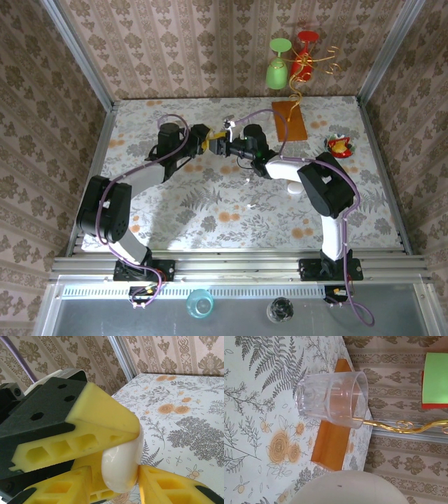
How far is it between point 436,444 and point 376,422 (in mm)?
424

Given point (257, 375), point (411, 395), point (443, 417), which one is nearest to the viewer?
point (257, 375)

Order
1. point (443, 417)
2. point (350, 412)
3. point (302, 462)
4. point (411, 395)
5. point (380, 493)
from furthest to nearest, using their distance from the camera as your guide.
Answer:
point (443, 417)
point (411, 395)
point (302, 462)
point (350, 412)
point (380, 493)

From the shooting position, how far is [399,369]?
0.567 metres

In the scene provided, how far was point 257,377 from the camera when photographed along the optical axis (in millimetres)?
273

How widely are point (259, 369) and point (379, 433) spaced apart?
654mm

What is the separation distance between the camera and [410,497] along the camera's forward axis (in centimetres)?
73.6

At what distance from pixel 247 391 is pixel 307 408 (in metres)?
0.108

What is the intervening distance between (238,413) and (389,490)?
210 millimetres

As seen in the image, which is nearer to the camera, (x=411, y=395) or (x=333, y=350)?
(x=333, y=350)

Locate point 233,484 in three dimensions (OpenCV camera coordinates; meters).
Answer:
(-0.110, 0.069, 0.252)

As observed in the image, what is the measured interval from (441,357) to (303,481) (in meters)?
0.301

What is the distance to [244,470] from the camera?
0.874 ft

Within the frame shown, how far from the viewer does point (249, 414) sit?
266 millimetres

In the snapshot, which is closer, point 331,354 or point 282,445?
point 282,445

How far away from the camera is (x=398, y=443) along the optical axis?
832mm

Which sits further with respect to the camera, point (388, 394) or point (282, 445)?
point (388, 394)

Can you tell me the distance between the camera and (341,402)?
0.318 meters

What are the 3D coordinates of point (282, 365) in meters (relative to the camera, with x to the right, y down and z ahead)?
(-0.070, -0.070, 0.314)

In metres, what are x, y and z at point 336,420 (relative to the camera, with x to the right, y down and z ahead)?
(0.001, 0.000, 0.337)

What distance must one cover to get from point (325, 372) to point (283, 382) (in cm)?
13.0

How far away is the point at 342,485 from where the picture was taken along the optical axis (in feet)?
0.269

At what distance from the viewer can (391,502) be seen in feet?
0.259
